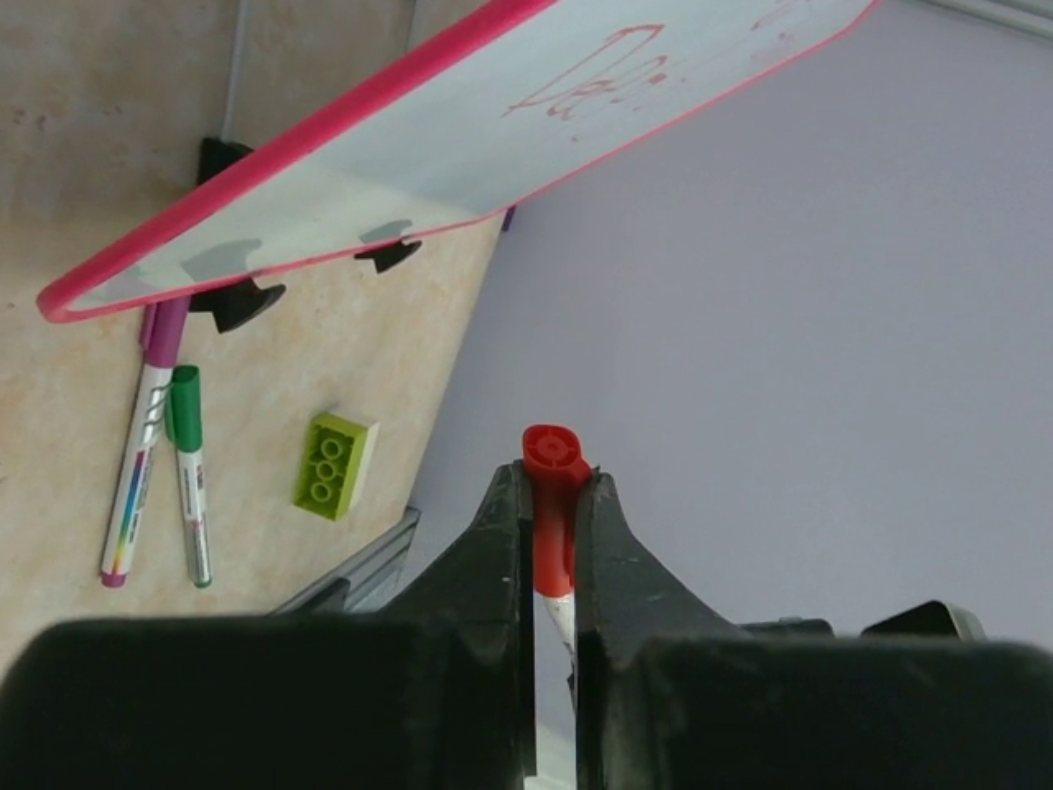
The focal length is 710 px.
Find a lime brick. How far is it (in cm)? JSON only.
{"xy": [338, 466], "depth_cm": 46.5}
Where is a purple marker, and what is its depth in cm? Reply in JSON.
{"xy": [143, 446], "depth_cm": 28.2}
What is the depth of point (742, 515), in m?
0.81
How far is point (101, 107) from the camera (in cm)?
21.5
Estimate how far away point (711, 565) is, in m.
0.81
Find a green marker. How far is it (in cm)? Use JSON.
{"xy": [190, 478], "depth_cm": 32.4}
